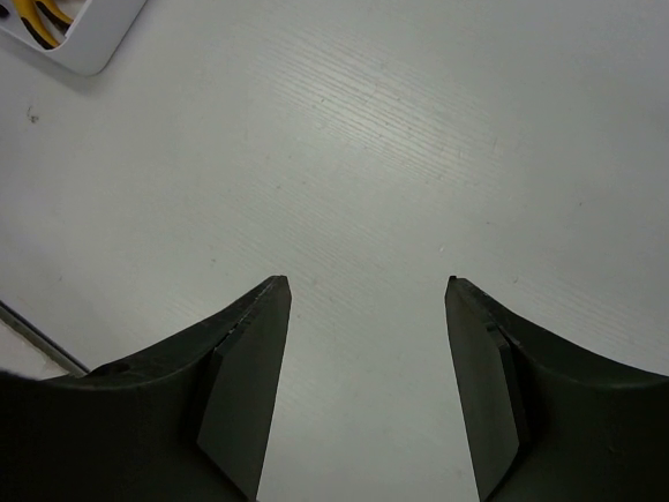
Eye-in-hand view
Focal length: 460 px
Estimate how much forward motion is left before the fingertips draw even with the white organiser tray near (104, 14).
272 millimeters
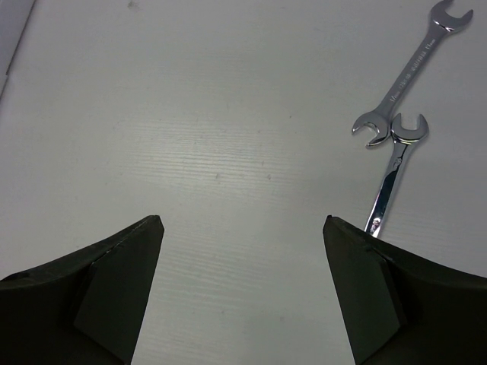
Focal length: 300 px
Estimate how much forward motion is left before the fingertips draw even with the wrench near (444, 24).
232 millimeters
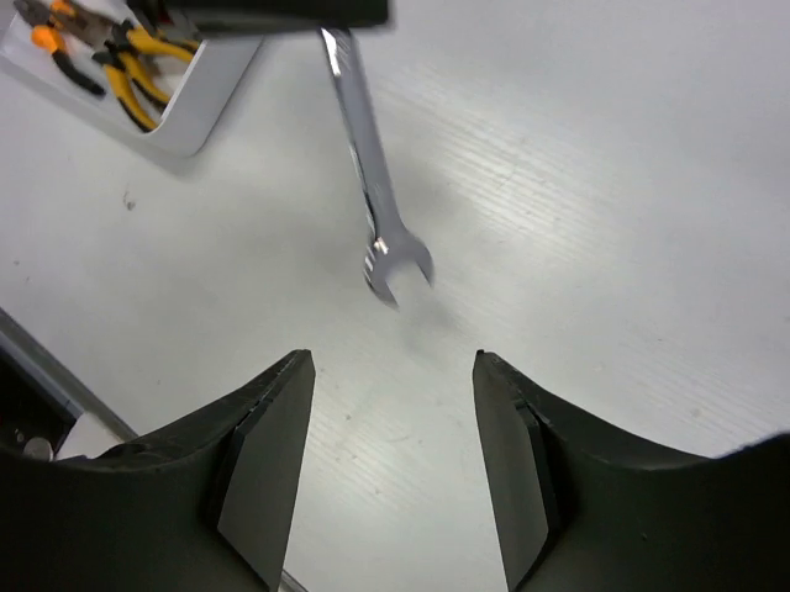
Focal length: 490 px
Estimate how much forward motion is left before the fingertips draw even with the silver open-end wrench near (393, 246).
104 millimeters
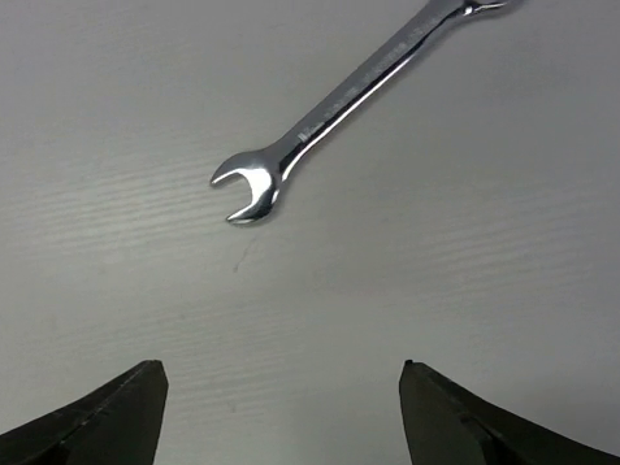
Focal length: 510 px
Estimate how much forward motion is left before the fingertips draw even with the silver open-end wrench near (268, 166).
128 millimeters
